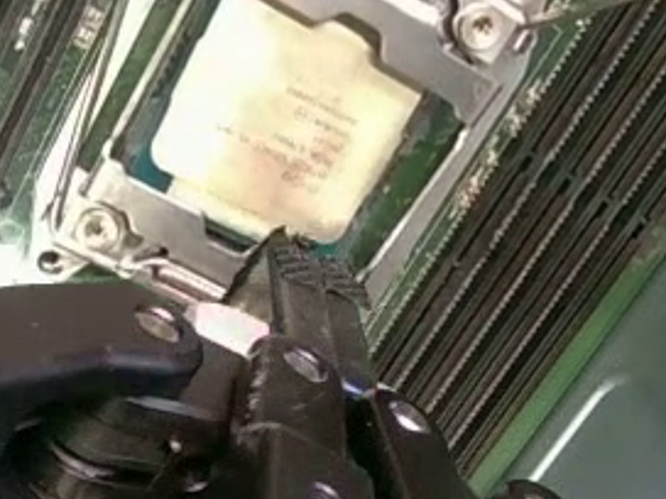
Query: From the camera's point of view, is the cpu cover seen at <427, 79> more than 80 mm away?
Result: Yes
Query: Can you tell if point <505, 336> is closer to the camera than point <358, 377>?
Result: No
Query: Which is more close to camera, point <363, 204> or point <197, 399>?
Result: point <197, 399>
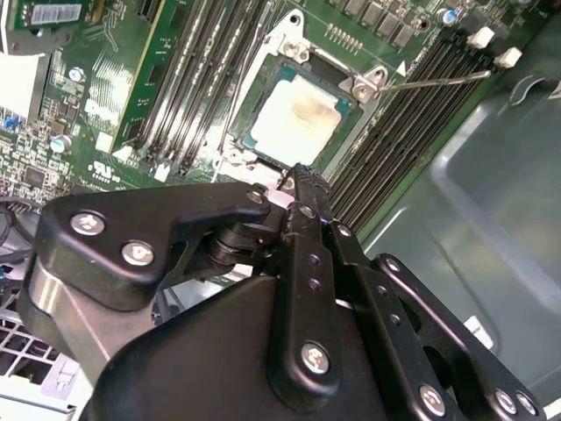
Query: From the camera's point of view, is point <469, 179> more than 84 mm away?
Result: Yes
Query: Can you tell if point <49, 59> is closer to the camera than point <223, 243>?
Result: No
Query: Which is more close to camera, point <479, 310> or point <201, 129>?
Result: point <479, 310>
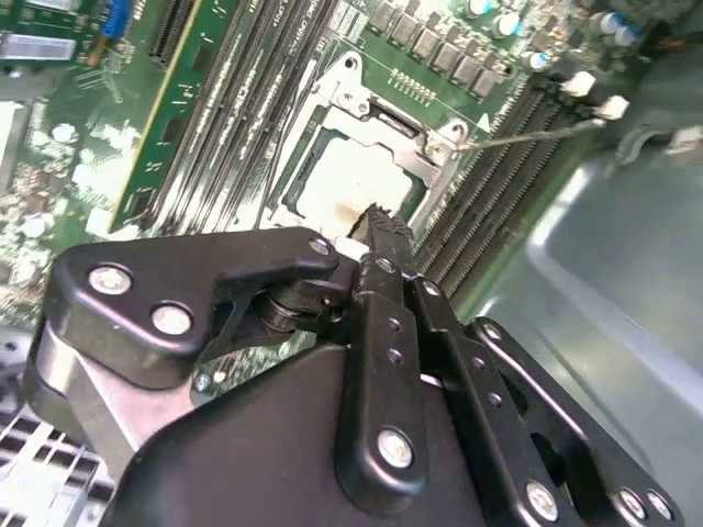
Query: From the camera's point of view, is the thin metal lever seen at <550, 135> more than 100 mm away?
Result: Yes
Query: Can you tell if point <221, 168> is closer to the camera than point <486, 444>?
Result: No
Query: Which is more close to camera, point <458, 96> or point <702, 430>?
Result: point <702, 430>
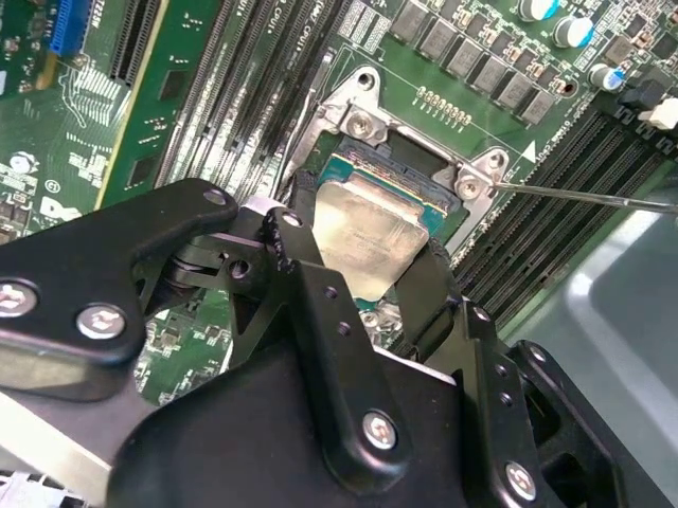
Query: From the camera's point of view, is the cpu seen at <371, 234> more than 200 mm away?
Result: No
Query: Can you tell if the thin locking lever seen at <593, 196> is closer to the camera than point <556, 111>?
Result: Yes
Query: Which is more close to camera, point <146, 148> or point <474, 252>?
Result: point <146, 148>
